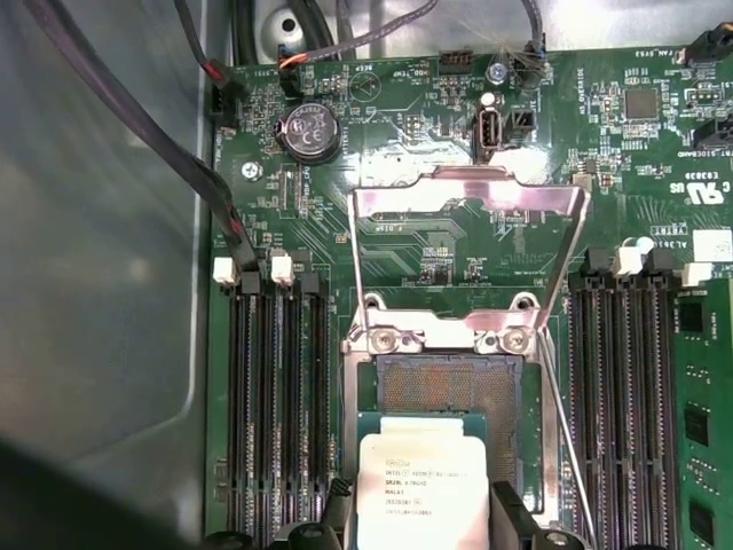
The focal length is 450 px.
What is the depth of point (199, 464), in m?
0.168
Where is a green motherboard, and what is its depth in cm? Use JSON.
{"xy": [616, 114], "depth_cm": 16.6}
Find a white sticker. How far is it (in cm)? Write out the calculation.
Pixel: (714, 243)
Edges: (712, 229), (712, 261)
Apparent size = 261 − 229 = 32 px
Real size ≈ 1.2 cm
Distance = focal length × real size / apparent size = 450 × 1.2 / 32 = 16.9 cm
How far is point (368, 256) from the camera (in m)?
0.170
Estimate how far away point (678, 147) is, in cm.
16.4
